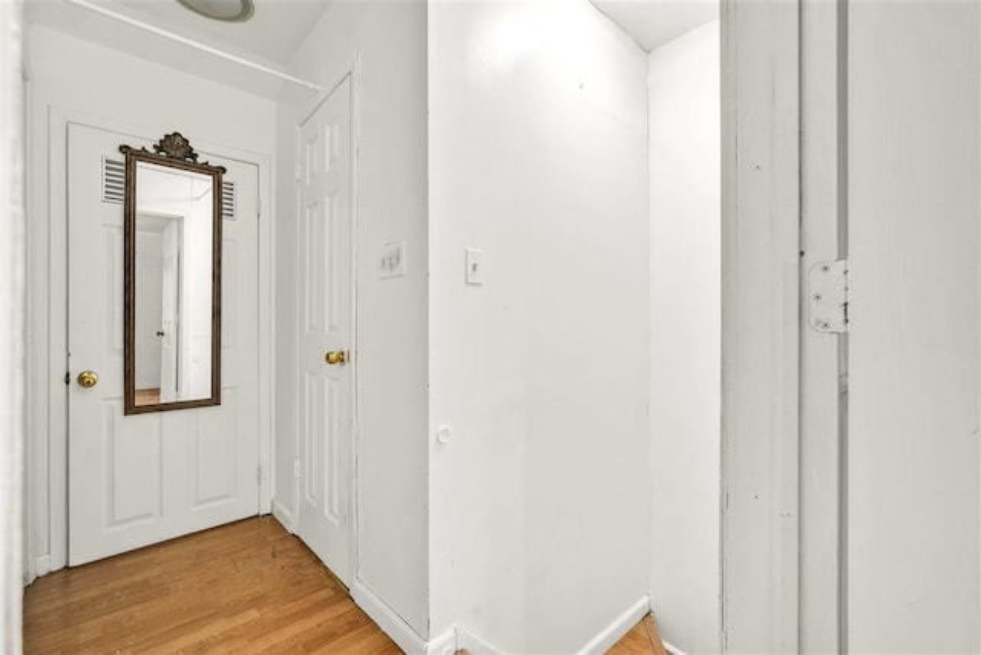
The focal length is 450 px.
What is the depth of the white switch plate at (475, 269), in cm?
155.2
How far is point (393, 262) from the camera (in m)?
1.600
